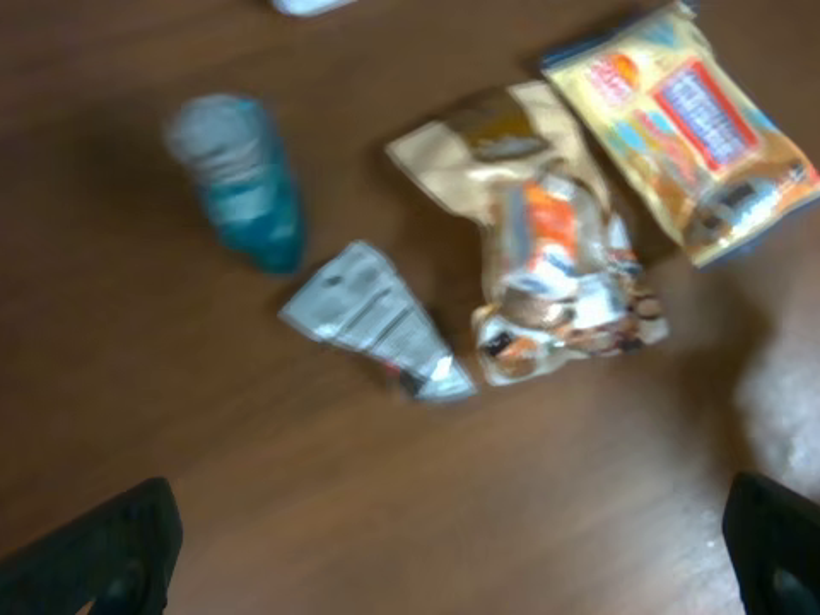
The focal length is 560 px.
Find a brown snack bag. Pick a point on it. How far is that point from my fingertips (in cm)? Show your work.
Where the fingertips would meet: pixel (450, 504), depth ≈ 9.5 cm
Brown snack bag: pixel (497, 161), depth ≈ 40.1 cm
Forward = object depth - fingertip depth = 40.1 - 9.5 = 30.6 cm
Right of the fingertips ≈ 3.1 cm
Down from the fingertips ≈ -14.0 cm
Distance = √(forward² + right² + down²) = √(30.6² + 3.1² + (-14.0)²) = 33.8 cm
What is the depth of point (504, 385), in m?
0.43
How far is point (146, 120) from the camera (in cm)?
40.7
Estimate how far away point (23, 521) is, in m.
0.36
